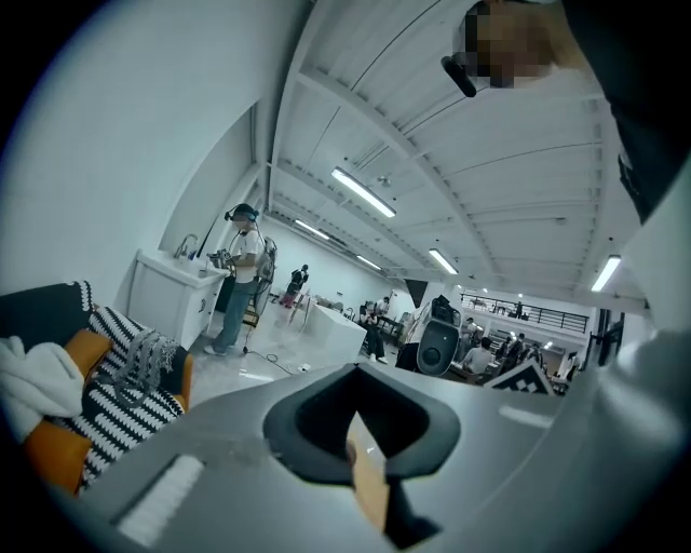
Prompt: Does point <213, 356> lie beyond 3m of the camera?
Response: No.

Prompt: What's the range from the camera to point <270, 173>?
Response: Approx. 2.74m.

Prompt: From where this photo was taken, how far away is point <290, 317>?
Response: Approx. 3.57m.

